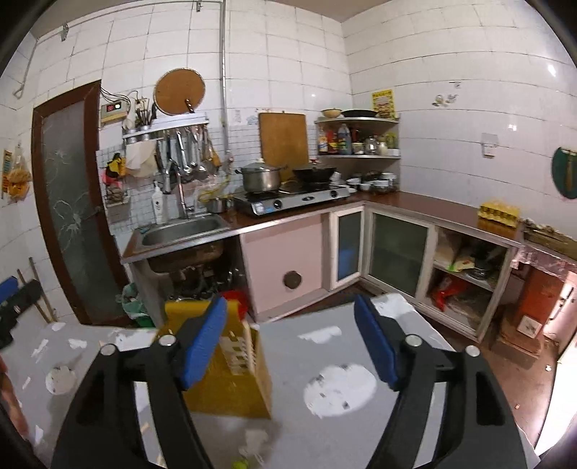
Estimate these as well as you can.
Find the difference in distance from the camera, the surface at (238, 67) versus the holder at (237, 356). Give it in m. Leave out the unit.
1.00
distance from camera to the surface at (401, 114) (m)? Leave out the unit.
1.52
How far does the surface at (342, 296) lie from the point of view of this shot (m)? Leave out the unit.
1.61
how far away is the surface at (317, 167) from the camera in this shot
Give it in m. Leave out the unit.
1.40
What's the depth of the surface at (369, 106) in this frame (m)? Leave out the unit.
1.77
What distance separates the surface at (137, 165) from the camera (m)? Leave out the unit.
1.02
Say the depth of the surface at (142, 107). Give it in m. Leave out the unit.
1.01
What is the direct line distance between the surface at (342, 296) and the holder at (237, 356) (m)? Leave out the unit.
1.43
